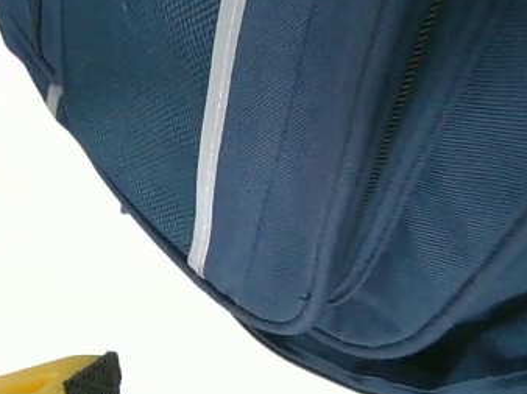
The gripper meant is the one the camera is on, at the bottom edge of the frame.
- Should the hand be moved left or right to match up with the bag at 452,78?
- right
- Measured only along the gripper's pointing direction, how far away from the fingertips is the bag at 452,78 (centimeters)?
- approx. 5.7 cm
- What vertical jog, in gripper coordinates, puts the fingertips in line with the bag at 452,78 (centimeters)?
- 3.0 cm up
